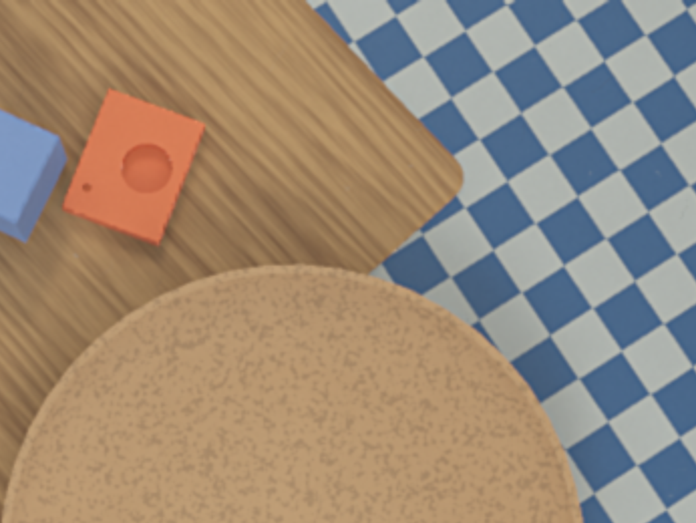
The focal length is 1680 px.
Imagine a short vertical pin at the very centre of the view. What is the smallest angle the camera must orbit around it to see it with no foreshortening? 78°
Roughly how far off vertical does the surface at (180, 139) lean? 90°
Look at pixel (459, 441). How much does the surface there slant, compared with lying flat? 27°
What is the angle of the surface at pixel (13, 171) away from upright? 90°
